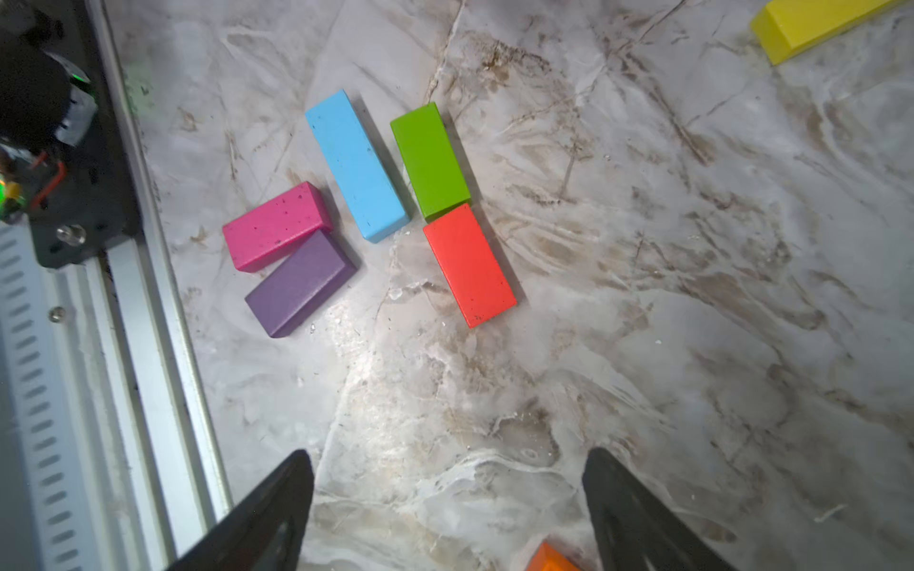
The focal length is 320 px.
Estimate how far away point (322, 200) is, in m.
0.202
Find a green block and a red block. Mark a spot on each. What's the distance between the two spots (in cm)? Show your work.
Green block: at (436, 177), depth: about 18.5 cm
Red block: at (468, 262), depth: about 17.8 cm
Offset across the image: about 5.0 cm
Depth offset = 18.5 - 17.8 = 0.7 cm
Total distance = sqrt(offset across the image^2 + depth offset^2) = sqrt(5.0^2 + 0.7^2) = 5.0 cm
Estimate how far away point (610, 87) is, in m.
0.193
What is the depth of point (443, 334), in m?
0.190
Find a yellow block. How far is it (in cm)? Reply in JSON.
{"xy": [791, 24], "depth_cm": 17.2}
